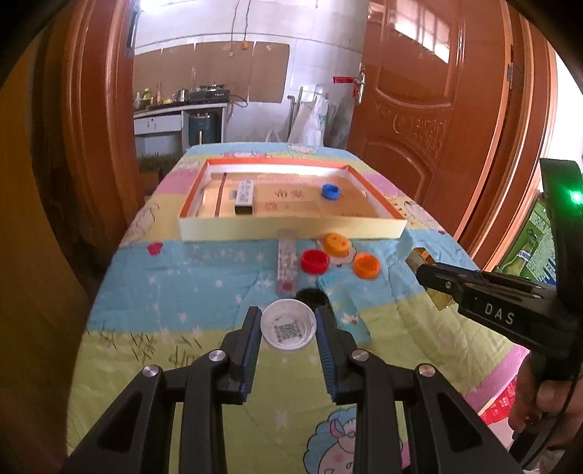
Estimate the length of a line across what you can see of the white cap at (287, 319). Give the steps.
Actual size ≈ 2.9 cm
Edges: (283, 299), (294, 351)
Size in the image = √((294 − 283)² + (351 − 299)²) = 53 px
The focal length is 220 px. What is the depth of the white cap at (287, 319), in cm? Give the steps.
Distance from the camera = focal length × actual size ÷ size in the image = 220 × 2.9 ÷ 53 = 12.0 cm
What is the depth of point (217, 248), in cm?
24.2
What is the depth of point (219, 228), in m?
0.241
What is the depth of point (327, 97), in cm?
182.1
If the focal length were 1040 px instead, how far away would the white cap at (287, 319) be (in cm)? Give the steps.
Distance from the camera = focal length × actual size ÷ size in the image = 1040 × 2.9 ÷ 53 = 56.9 cm
